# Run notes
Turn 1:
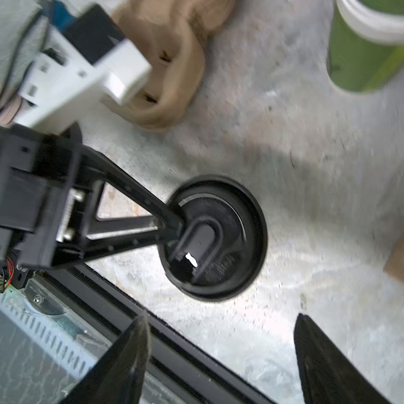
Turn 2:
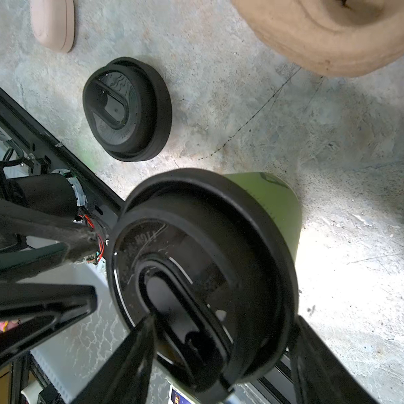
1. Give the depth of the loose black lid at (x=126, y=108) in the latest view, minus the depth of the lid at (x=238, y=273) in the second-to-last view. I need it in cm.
4.4 cm
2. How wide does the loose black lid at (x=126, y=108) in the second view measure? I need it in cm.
~8.4 cm
